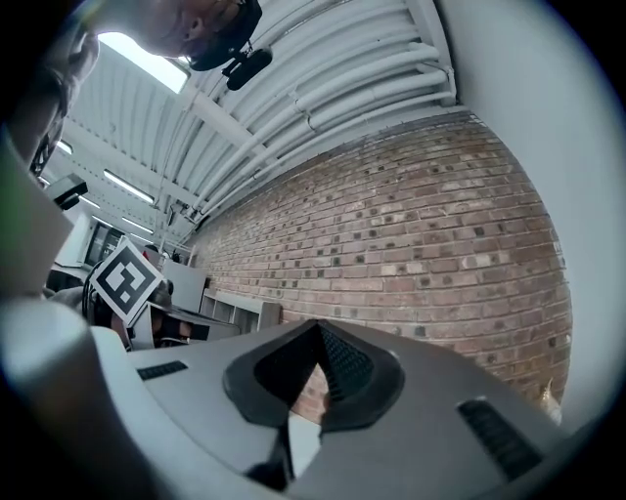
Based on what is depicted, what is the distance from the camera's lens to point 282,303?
80.2 cm

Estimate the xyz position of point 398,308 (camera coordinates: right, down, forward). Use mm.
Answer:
(306, 229, 492)

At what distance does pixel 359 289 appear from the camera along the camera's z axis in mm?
601

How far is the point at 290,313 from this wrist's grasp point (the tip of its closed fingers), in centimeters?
71.9

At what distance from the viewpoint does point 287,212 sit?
108.7 cm

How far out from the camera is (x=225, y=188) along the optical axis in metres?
1.56

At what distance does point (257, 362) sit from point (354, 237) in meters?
0.69

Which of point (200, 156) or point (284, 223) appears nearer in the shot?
point (284, 223)

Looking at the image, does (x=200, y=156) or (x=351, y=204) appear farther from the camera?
(x=200, y=156)

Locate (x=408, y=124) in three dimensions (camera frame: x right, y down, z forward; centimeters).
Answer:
(64.4, -86.8, 76.5)

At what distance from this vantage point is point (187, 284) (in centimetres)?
125.0

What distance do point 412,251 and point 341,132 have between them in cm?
101.9

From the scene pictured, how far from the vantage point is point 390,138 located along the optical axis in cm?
80.3

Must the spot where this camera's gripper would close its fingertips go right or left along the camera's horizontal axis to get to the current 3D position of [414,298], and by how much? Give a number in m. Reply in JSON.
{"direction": "right", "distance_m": 0.366}

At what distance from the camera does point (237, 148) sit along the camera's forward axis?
1444mm

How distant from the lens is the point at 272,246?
103.5cm

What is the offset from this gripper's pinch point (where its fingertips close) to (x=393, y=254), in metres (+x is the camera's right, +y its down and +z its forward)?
(0.325, -0.023, 0.467)

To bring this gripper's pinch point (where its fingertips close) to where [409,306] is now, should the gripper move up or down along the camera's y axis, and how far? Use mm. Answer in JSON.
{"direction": "down", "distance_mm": 165}

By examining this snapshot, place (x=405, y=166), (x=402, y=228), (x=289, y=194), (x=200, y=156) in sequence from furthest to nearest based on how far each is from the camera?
(x=200, y=156) → (x=289, y=194) → (x=405, y=166) → (x=402, y=228)

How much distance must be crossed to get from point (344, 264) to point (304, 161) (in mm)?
1075

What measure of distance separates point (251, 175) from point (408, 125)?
4.931 ft

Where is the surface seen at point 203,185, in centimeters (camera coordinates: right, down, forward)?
(-188.5, -103.9, 201.5)

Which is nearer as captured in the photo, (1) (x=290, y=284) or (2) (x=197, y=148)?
(1) (x=290, y=284)

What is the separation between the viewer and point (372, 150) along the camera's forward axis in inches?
33.52

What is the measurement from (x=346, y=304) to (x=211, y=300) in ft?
3.88

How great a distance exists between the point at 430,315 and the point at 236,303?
38.54 inches

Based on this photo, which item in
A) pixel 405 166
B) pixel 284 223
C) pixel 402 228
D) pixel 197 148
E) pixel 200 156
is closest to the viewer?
pixel 402 228
